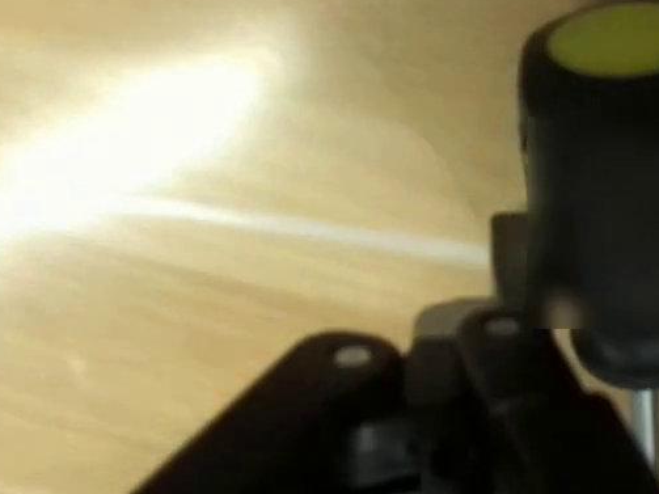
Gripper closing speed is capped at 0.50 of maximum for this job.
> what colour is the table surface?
light tan, wood-like
> If I'm looking through this camera, how far away is the spot at x=405, y=195?
173 mm
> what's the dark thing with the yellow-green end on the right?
looks like a screwdriver handle
> quick q: the screwdriver near x=638, y=189 farther from cam than the spot at x=577, y=465? True or false?
true
> For this image, is the spot at x=629, y=336 less than 200 mm away from the camera? True or false?
true
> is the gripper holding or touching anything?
can't tell for sure from this view
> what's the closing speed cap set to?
The closing speed cap is 0.50 of maximum.
